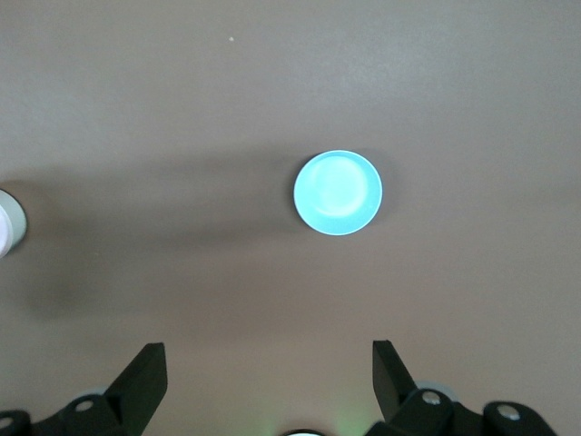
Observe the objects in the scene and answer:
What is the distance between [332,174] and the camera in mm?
515

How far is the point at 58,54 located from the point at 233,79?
246mm

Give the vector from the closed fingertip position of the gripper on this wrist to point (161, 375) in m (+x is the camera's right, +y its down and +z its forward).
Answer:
(-0.044, 0.005, -0.018)

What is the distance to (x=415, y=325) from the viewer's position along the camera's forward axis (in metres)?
0.584

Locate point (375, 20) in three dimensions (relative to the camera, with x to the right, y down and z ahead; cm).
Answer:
(10.7, -25.8, 45.1)

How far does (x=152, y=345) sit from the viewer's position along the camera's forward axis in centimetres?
14.3

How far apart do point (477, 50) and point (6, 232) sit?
0.708 m

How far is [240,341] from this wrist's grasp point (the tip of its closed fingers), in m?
0.478

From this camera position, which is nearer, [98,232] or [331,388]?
[98,232]

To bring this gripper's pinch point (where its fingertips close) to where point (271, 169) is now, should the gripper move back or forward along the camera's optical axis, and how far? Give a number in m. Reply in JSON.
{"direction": "forward", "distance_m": 0.353}

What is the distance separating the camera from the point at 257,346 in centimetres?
61.0

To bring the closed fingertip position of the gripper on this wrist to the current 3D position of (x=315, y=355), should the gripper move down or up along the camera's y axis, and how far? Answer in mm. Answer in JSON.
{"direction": "down", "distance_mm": 177}

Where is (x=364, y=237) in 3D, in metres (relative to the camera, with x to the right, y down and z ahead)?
(0.111, 0.028, 0.543)

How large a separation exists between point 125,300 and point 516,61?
687 mm

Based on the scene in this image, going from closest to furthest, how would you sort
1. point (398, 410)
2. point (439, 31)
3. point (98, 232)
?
point (398, 410) → point (439, 31) → point (98, 232)

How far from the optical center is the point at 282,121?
0.495 m

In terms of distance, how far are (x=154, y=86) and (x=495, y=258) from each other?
22.32 inches

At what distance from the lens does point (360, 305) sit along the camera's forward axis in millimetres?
578

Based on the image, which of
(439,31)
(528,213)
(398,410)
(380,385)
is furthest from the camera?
(528,213)

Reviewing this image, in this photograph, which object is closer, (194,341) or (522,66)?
(522,66)

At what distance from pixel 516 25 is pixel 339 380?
59.9 centimetres

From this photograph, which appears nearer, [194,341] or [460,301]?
[460,301]

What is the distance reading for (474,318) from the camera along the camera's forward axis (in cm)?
57.5

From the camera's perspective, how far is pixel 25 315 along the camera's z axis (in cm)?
61.1

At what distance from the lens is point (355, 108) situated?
486 millimetres

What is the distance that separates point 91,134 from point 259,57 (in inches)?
10.69

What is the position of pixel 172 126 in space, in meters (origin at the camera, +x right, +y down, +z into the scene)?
(-0.173, -0.133, 0.504)
